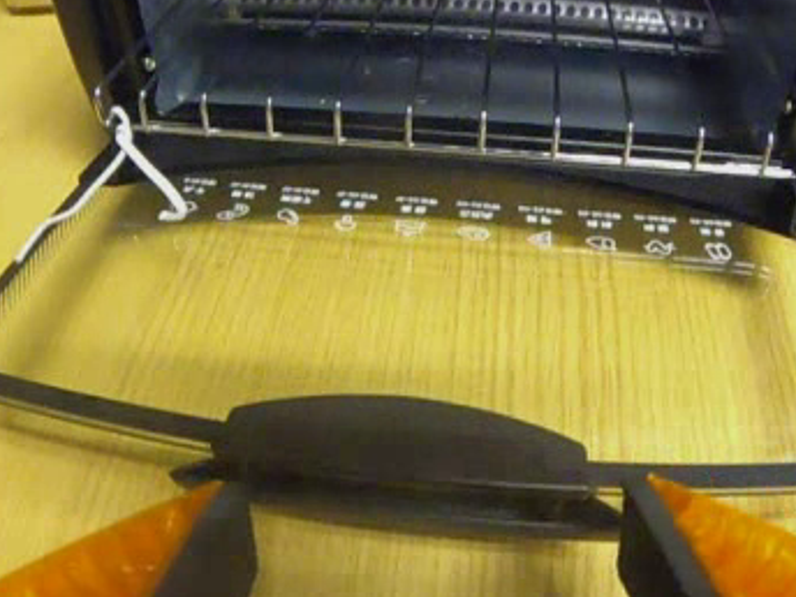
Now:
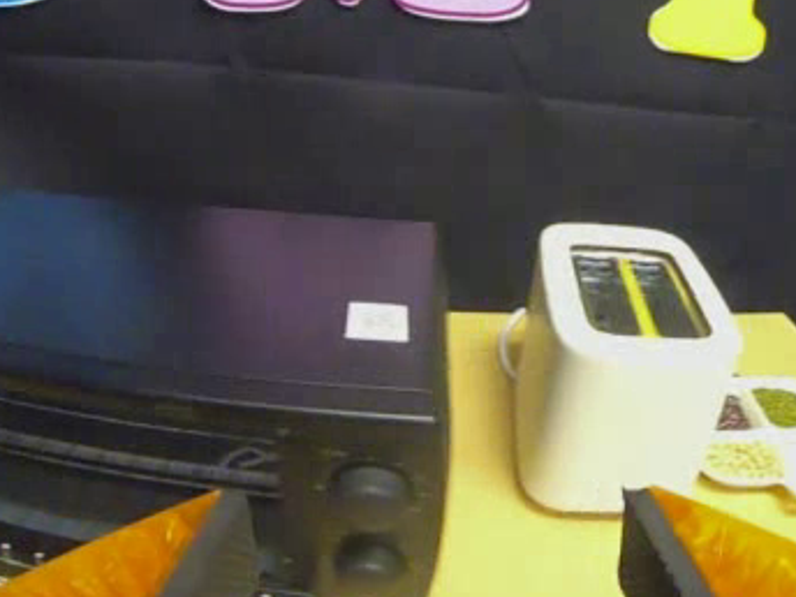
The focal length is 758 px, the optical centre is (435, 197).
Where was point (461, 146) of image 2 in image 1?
out of view
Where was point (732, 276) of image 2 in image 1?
out of view
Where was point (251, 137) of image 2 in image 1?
out of view
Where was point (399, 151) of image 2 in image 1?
out of view
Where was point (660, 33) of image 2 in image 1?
out of view
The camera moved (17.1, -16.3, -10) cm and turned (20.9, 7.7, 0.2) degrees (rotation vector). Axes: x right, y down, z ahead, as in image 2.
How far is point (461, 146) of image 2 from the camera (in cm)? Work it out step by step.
Match in image 1: out of view, so can't triangulate
Depth by eye ≈ 84.7 cm
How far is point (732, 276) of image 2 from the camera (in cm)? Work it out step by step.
Match in image 1: out of view, so can't triangulate
Depth by eye ≈ 97.3 cm
